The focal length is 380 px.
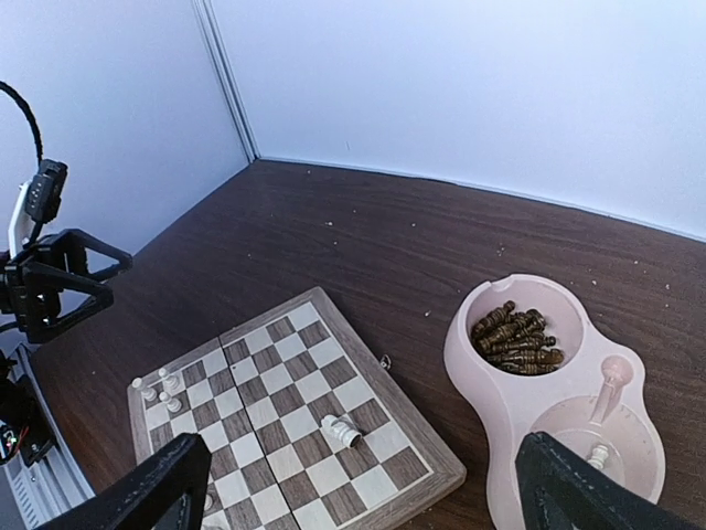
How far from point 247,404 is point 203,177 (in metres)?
0.668

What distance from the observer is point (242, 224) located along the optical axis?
67.1 cm

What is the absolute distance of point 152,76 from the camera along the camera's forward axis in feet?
2.156

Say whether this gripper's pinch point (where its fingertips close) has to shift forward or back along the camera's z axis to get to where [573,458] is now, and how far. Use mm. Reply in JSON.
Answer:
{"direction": "back", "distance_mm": 20}

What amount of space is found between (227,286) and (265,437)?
0.278 m

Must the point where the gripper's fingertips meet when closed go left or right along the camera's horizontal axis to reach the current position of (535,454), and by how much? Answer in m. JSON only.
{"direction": "right", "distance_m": 0.047}

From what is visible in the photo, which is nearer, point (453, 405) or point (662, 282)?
point (453, 405)

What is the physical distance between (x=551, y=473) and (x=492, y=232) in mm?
483

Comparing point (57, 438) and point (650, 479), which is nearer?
point (650, 479)

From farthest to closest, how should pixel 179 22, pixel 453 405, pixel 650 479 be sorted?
pixel 179 22, pixel 453 405, pixel 650 479

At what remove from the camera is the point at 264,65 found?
739 millimetres

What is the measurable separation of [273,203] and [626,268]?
0.613 meters

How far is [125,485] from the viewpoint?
0.202 feet

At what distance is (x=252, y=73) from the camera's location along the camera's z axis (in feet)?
2.531

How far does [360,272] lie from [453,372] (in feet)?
0.677

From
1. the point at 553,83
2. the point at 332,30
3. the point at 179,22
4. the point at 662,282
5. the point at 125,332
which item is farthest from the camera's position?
the point at 179,22

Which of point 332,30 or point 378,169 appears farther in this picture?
point 378,169

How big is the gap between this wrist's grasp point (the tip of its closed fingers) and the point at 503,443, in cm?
23.3

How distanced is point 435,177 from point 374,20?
0.312m

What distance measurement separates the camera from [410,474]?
276 mm

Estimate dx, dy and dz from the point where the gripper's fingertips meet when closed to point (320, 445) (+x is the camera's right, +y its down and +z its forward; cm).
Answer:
(-3.6, 11.1, 21.9)

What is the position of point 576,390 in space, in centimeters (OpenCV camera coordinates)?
(18.8, 11.0, 27.2)

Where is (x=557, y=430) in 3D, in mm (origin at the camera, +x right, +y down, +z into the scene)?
(178, 150, 279)

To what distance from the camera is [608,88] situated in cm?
41.4

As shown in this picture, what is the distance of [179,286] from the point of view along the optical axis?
0.566 m

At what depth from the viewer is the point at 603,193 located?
0.513 meters

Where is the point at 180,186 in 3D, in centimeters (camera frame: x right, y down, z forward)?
(-41.7, -17.8, 80.0)
